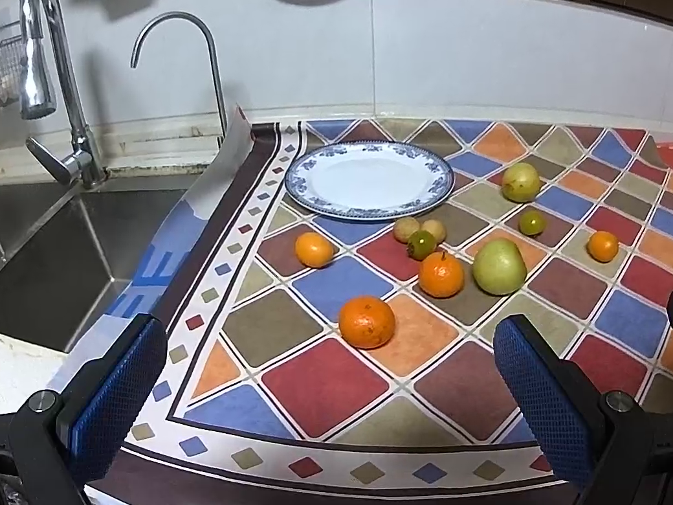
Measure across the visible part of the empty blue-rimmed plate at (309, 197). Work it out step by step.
Physical size ≈ 21.5 cm
Edge pixels: (285, 185), (453, 177)
Size in pixels = √((453 - 285)² + (185 - 177)²) = 168 px
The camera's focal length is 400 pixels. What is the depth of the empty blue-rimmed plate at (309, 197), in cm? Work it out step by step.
Depth = focal length · physical size / size in pixels = 400 · 21.5 / 168 = 51.2 cm
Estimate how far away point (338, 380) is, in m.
0.27
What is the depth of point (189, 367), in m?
0.28
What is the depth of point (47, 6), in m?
0.44
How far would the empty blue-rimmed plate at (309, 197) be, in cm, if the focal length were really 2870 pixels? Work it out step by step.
Depth = focal length · physical size / size in pixels = 2870 · 21.5 / 168 = 367.3 cm
